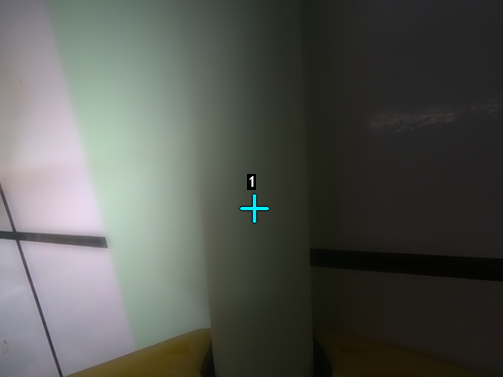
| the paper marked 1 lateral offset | left: 0.3 cm |
